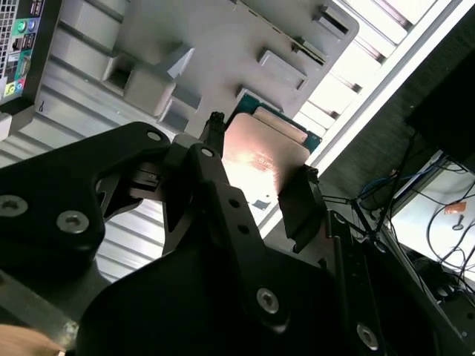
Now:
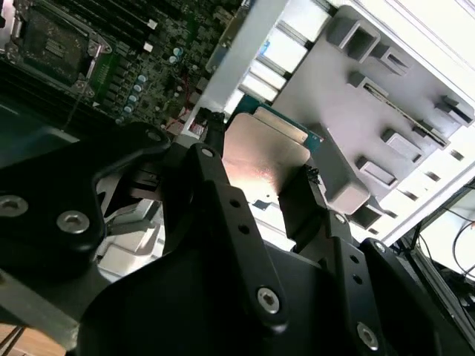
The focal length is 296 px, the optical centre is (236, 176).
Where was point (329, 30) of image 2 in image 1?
out of view
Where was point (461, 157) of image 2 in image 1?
[359, 88]
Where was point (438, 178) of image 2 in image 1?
[337, 115]
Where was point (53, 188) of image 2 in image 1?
on the gripper
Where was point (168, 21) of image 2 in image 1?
out of view
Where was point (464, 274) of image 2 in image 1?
[440, 262]
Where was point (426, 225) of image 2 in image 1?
[398, 209]
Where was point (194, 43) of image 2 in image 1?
out of view
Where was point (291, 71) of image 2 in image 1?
out of view
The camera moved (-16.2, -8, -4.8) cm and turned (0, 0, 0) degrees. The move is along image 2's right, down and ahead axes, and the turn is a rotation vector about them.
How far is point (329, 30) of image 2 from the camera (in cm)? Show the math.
Match in image 1: out of view, so can't triangulate
Estimated depth ≈ 31.4 cm
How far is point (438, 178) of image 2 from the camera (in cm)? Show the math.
Match in image 1: (337, 115)
Lens distortion: small
Corrected for the turn = (337, 115) rotated by (0, 0, 0) degrees = (337, 115)
Disparity in x = 337 - 438 = -101 px
Pixels from centre = 337 - 236 = 101 px
Depth = (focal length * move right - pixels from centre * move ahead) / disparity = (296 * (-16.2) - 101 * (-4.8)) / (-101) = (-4795.2 - (-484.8)) / (-101) = -4310.4 / (-101) = 42.7 cm
